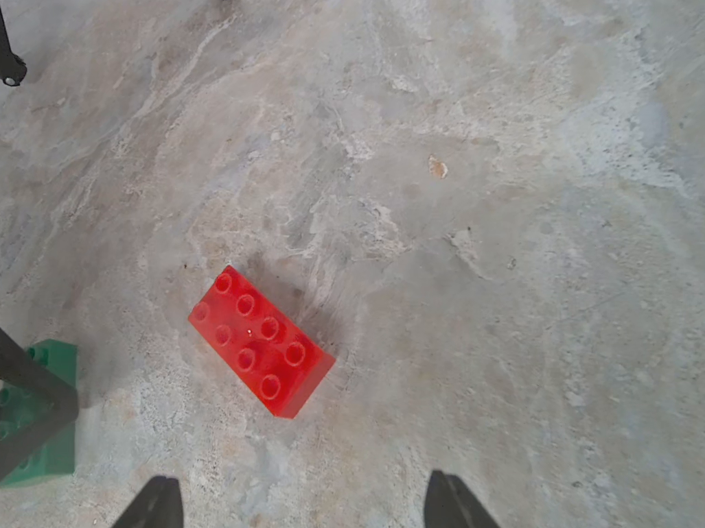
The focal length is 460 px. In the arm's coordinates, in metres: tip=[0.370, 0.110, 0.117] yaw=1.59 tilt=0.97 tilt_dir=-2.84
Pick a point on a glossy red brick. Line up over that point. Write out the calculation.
Glossy red brick: pixel (272, 356)
Going straight down, the gripper lands at: (400, 483)
Error right in the picture ≈ -0.047 m
Error up in the picture ≈ 0.045 m
Picture right, in the arm's axes = (cos(yaw), sin(yaw)) = (cos(1.59), sin(1.59)) = (-0.019, 1.000)
Picture up, in the arm's axes = (-sin(yaw), cos(yaw)) = (-1.000, -0.019)
Move = error right · picture right + error up · picture up = -0.047 · (-0.019, 1.000) + 0.045 · (-1.000, -0.019) = (-0.044, -0.048) m
Target = tip + move = (0.370, 0.110) + (-0.044, -0.048) = (0.326, 0.062) m
Distance to move = √((-0.044)² + (-0.048)²) = 0.065 m
Lined up to begin with (within 0.02 m)? 0.065 ≥ 0.02, so no
